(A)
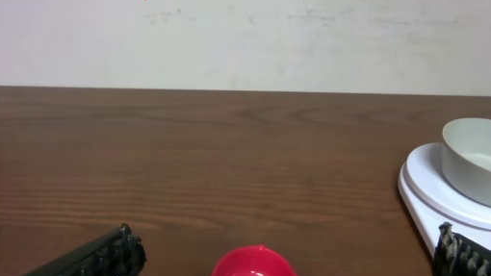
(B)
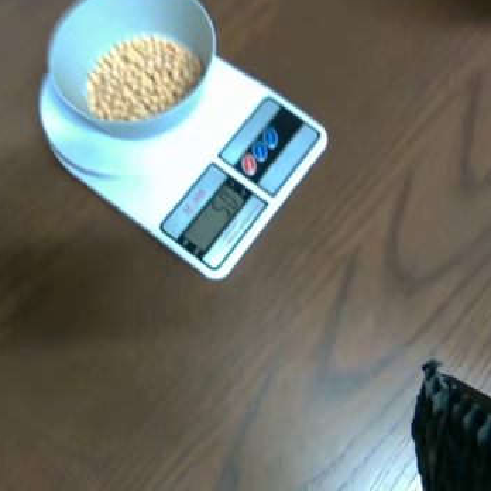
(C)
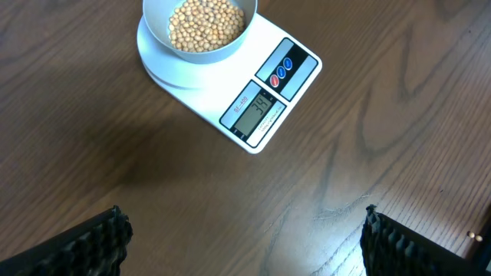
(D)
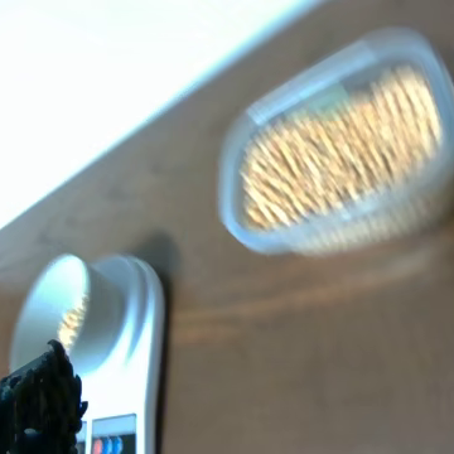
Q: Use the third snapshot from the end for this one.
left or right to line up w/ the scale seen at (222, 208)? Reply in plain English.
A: Hmm, right.
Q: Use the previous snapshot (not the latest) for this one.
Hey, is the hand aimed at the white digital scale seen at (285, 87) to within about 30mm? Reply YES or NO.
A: NO.
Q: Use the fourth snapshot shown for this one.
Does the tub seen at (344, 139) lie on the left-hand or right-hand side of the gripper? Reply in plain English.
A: I'd say right.
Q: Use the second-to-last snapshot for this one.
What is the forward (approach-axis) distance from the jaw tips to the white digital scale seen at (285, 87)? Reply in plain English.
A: Around 236mm forward.
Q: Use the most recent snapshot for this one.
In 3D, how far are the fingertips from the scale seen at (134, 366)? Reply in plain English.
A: I estimate 303mm.
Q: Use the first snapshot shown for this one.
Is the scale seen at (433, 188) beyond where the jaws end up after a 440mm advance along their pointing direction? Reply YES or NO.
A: NO.
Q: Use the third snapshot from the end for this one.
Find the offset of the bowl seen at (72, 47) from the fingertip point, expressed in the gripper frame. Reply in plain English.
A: It's 99mm left, 50mm up and 302mm forward.
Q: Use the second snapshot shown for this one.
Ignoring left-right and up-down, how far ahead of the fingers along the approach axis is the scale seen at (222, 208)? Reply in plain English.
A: About 256mm, forward only.
